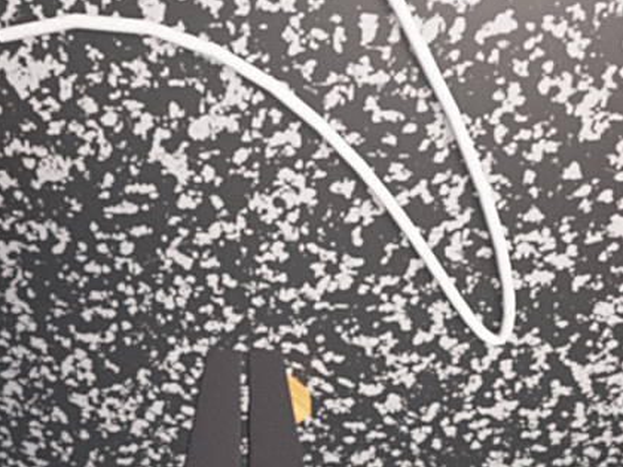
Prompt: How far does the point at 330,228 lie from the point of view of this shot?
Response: Its depth is about 327 millimetres.

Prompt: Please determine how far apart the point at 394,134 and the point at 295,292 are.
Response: 102 millimetres or so.

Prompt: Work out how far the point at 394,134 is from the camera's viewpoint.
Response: Somewhere near 305 millimetres.

